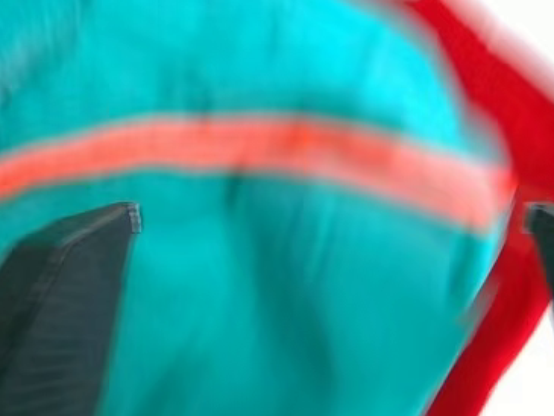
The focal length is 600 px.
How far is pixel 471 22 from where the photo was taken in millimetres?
204

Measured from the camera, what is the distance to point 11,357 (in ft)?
0.21

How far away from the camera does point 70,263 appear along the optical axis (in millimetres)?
78

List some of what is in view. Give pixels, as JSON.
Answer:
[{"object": "t-shirt", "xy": [533, 131]}, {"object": "shorts", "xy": [199, 251]}]

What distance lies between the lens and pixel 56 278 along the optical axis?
74 millimetres

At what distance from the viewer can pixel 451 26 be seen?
202 millimetres

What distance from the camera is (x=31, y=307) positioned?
6.9 centimetres
